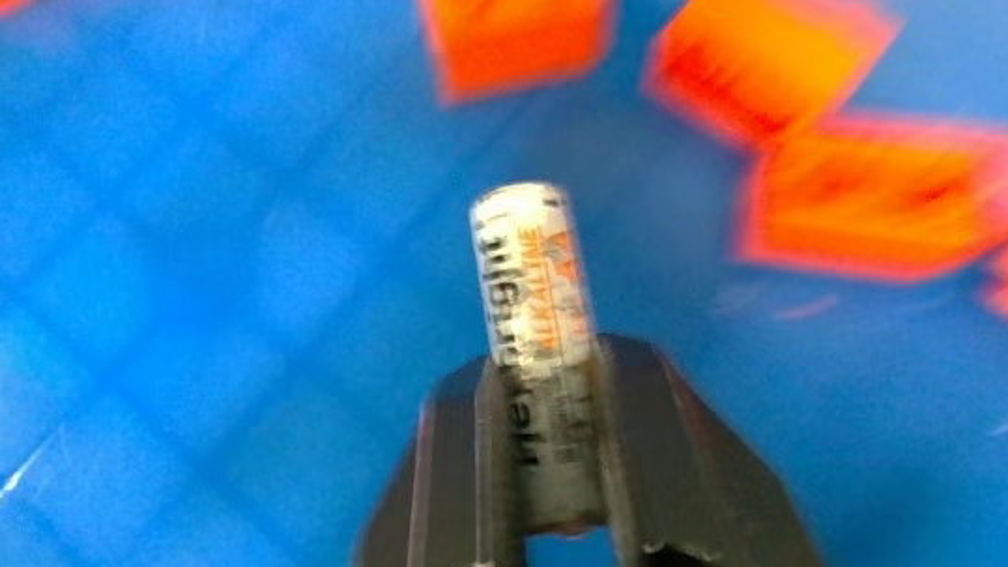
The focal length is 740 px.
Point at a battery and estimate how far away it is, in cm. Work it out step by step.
Location: (524, 232)
Opposite edges: (517, 184), (573, 529)
Size in the image = √((573 − 517)² + (529 − 184)²) = 350 px
True size ≈ 4.8 cm
Distance from the camera = focal length × true size / size in the image = 740 × 4.8 / 350 = 10.1 cm
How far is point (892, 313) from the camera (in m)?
0.14
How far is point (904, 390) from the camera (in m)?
0.14
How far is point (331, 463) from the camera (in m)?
0.14
